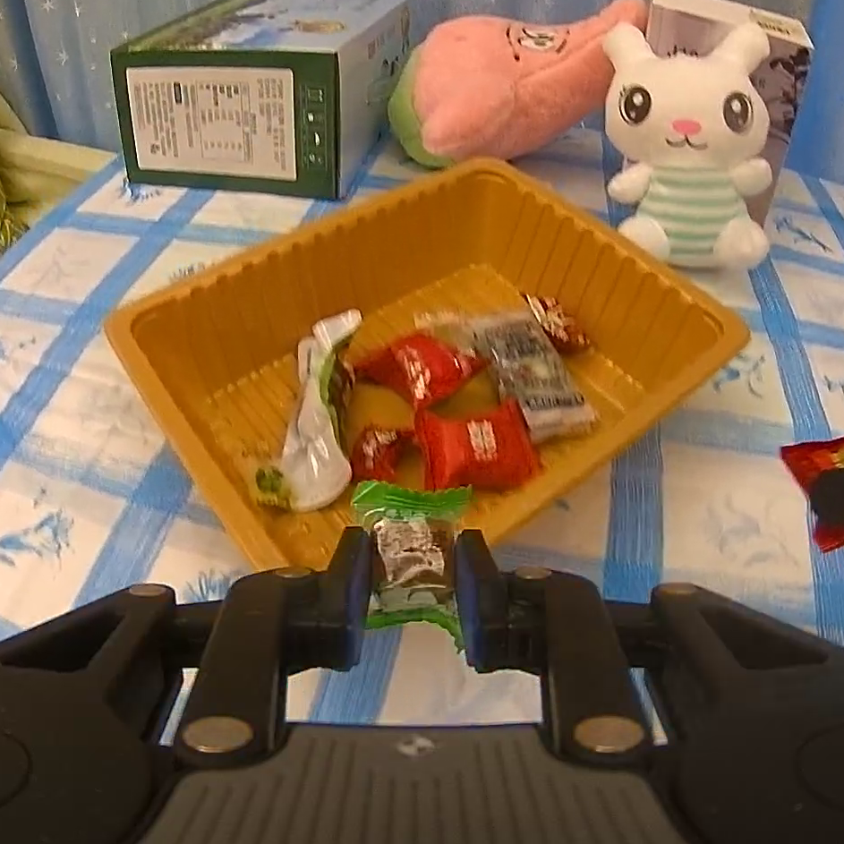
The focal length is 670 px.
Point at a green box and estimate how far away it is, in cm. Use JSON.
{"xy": [269, 87], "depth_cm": 46.8}
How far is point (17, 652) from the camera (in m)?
0.070
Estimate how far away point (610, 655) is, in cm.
7.5
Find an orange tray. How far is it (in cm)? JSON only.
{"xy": [468, 236], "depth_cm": 43.9}
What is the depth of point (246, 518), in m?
0.242
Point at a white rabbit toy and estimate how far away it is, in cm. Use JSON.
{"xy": [687, 123], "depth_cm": 41.2}
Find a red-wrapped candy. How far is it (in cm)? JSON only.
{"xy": [483, 450], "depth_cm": 31.5}
